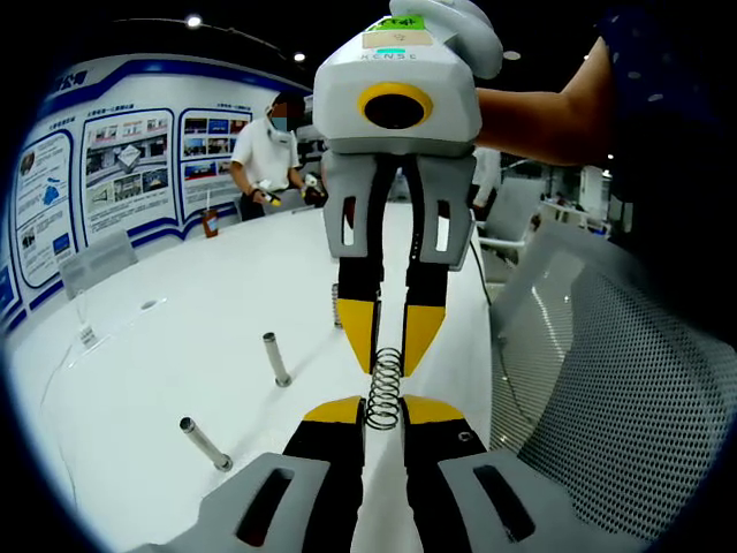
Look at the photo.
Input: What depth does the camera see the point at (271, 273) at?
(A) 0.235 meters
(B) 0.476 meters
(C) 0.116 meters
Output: (B) 0.476 meters
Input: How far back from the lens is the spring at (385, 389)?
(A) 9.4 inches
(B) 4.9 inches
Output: (B) 4.9 inches
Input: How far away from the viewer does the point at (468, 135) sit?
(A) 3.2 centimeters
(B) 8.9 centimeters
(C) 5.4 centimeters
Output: (B) 8.9 centimeters
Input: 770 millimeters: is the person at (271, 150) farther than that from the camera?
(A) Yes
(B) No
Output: (A) Yes
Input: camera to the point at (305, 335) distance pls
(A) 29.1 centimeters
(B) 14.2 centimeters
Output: (A) 29.1 centimeters
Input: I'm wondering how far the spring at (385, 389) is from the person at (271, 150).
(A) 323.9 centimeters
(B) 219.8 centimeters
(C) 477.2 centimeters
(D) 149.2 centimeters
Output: (D) 149.2 centimeters
